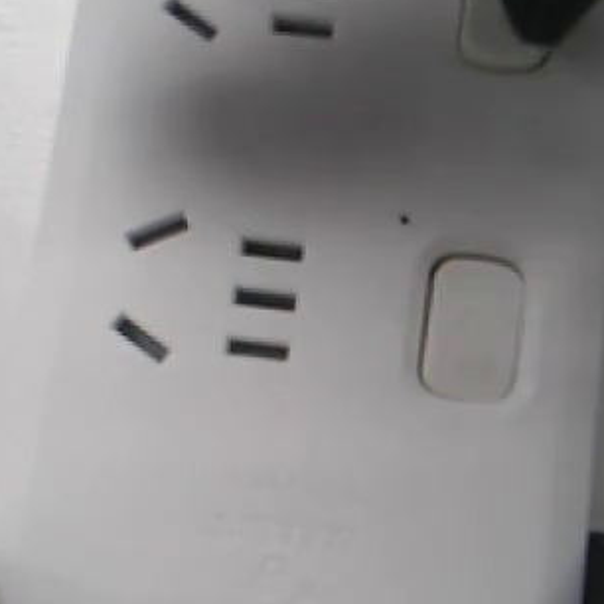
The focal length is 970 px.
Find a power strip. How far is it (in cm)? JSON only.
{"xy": [299, 510], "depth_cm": 10.6}
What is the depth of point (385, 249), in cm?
11.0
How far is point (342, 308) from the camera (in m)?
0.11
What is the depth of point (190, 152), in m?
0.11
